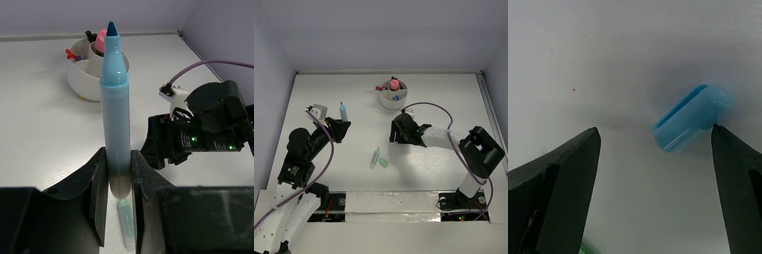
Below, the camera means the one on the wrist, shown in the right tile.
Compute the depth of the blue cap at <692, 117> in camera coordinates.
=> 14.5 cm.
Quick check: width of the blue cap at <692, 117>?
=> 2.0 cm.
